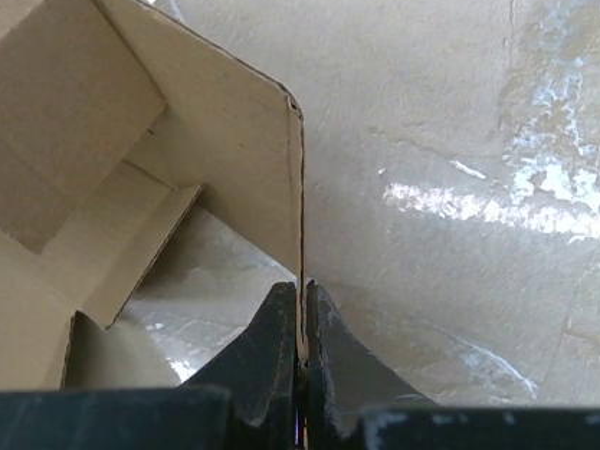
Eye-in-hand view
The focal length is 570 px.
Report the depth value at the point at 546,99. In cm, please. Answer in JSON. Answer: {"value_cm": 19.3}
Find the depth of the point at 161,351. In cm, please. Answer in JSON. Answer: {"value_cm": 21.7}
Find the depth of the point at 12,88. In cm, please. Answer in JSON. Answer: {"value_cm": 13.3}
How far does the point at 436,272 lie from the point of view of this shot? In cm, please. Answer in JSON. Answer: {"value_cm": 19.6}
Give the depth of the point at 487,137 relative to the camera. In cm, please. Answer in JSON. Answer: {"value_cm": 19.7}
